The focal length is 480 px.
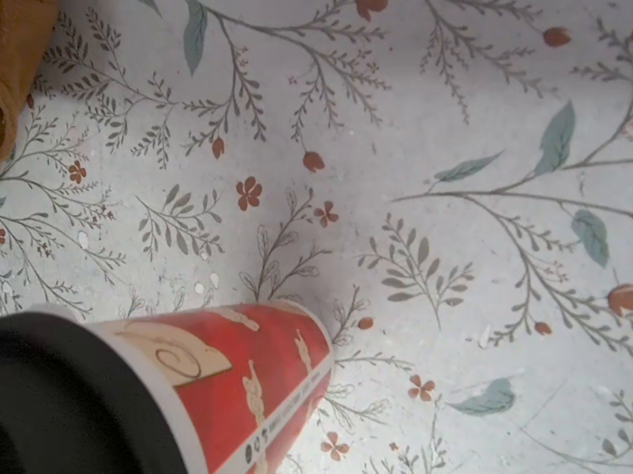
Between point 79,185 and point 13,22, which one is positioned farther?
point 79,185

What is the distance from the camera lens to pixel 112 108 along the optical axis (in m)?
0.295

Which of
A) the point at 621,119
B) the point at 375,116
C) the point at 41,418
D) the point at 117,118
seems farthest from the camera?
the point at 117,118

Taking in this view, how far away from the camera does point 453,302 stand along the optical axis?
23.9cm

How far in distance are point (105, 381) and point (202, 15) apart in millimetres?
238

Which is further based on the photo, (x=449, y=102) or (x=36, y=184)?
(x=36, y=184)

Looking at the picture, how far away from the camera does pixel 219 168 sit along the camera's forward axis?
273mm

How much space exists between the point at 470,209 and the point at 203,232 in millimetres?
142

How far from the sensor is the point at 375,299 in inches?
9.78

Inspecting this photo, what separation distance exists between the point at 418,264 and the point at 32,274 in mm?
265

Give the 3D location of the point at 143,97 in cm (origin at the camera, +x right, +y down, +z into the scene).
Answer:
(-10.8, -8.0, 28.8)

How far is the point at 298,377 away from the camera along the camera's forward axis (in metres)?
0.181

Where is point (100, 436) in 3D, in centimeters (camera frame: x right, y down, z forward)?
(-4.3, 3.7, 8.6)

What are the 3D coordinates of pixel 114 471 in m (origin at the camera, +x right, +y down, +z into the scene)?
(-0.040, 0.043, 0.085)

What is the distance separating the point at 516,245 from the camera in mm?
232

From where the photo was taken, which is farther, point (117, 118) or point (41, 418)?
point (117, 118)

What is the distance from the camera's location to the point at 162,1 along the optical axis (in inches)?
11.17

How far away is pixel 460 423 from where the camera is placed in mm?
237

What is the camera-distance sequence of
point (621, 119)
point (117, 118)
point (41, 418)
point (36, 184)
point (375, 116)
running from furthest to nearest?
1. point (36, 184)
2. point (117, 118)
3. point (375, 116)
4. point (621, 119)
5. point (41, 418)

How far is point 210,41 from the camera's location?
275mm

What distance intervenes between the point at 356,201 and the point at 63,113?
0.208 meters

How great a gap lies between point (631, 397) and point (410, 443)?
9.1cm
